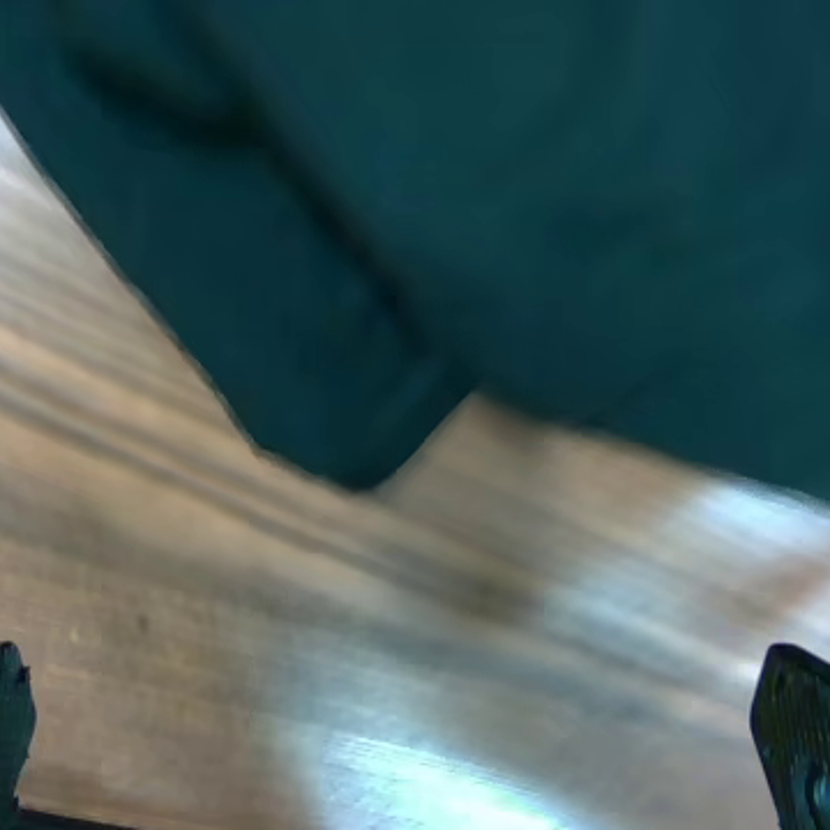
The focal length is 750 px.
Side of the shirt at (584,231) with respect to the end effector: left or right?

right

The shirt at (584,231): does the gripper go up or down in its camera picture to point straight at it?

up

What is the forward (approach-axis) distance from the jaw tips to the shirt at (584,231)? In cm, please. Roughly is fine. Digits only.

17

